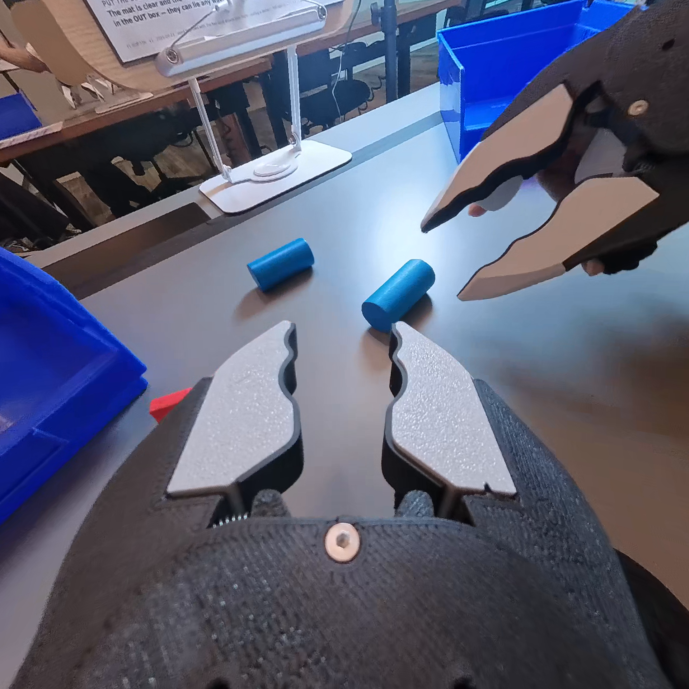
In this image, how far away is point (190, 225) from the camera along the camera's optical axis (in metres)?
0.411

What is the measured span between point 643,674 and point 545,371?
0.586 feet

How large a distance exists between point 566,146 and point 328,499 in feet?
0.764

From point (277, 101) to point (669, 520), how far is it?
222.0cm

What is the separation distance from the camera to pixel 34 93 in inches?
66.74

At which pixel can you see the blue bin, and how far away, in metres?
[48, 373], 0.265 metres

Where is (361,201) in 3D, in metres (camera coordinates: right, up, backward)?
(0.022, 0.185, -0.374)

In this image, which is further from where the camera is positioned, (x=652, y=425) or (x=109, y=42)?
(x=109, y=42)

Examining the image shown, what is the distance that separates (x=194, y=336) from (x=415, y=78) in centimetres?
473.1

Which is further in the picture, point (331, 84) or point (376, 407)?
point (331, 84)

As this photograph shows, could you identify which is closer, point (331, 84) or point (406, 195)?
point (406, 195)

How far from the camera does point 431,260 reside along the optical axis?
27.9cm

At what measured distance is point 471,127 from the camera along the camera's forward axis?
13.07 inches

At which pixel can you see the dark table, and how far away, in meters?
[522,373], 0.193 meters

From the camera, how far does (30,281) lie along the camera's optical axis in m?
0.209

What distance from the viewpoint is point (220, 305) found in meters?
0.289

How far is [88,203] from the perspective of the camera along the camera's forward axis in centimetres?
263.9

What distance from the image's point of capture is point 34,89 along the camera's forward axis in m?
1.713

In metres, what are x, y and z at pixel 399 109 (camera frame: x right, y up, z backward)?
(0.110, 0.466, -0.575)
